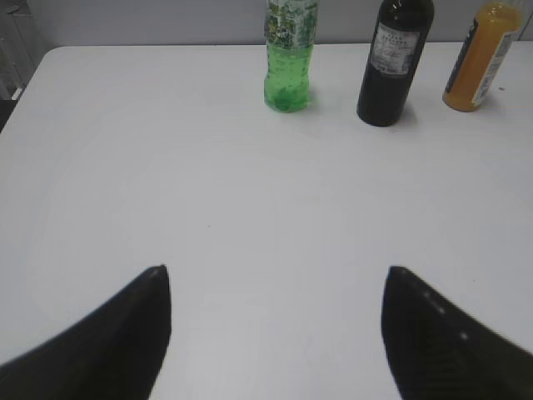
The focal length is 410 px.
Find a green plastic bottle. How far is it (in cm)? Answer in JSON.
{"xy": [290, 59], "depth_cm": 48.0}
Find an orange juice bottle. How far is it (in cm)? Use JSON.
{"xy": [480, 59], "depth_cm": 49.2}
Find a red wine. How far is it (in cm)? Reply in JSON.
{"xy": [396, 62], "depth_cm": 44.6}
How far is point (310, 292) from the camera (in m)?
0.344
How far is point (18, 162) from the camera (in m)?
0.442
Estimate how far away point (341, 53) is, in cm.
63.5
